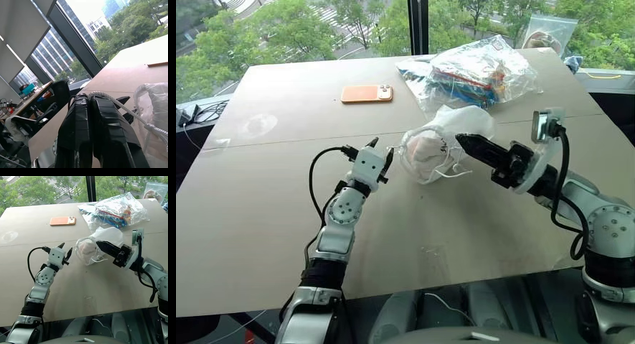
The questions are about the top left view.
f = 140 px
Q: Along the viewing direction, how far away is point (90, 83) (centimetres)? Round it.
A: 79
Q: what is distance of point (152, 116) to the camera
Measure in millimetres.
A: 266
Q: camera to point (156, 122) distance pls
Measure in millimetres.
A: 254
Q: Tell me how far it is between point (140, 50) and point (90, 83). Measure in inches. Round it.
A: 12
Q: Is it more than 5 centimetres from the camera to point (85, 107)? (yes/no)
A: Yes
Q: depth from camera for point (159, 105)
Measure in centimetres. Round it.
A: 27
